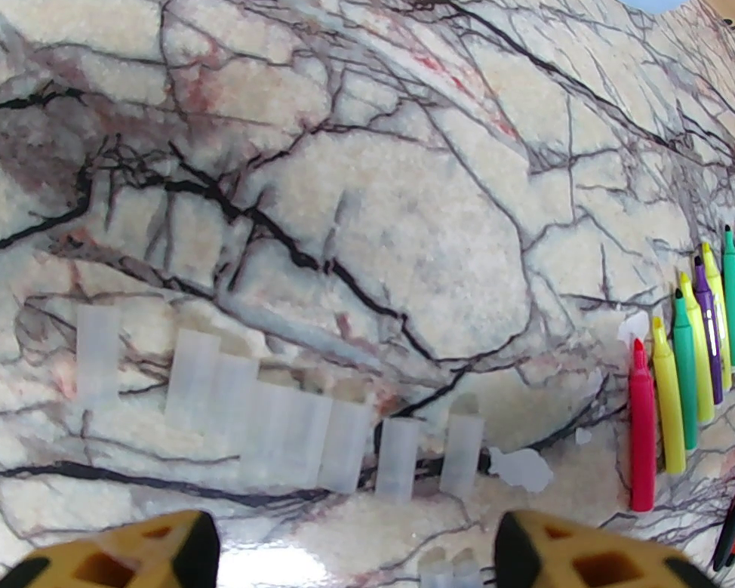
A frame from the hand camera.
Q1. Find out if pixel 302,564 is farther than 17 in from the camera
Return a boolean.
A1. false

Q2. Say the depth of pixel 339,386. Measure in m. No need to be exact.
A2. 0.20

